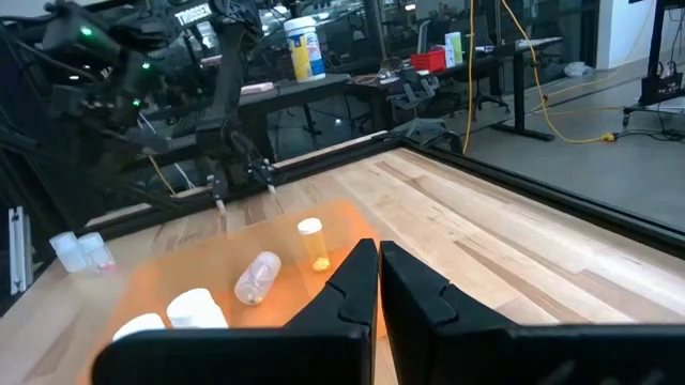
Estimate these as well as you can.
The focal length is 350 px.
Of point [497, 18] and point [315, 79], the camera is closer to point [315, 79].
Point [575, 186] and point [334, 82] are 1.74 meters apart.
Point [622, 63] appears at a camera distance of 4.31 meters.
Depth comparison of point [334, 82] and point [575, 186]: the farther is point [575, 186].
The scene depth at point [446, 112] is 3.65 meters.
The distance between the lens and point [531, 19] is 3.94 meters.
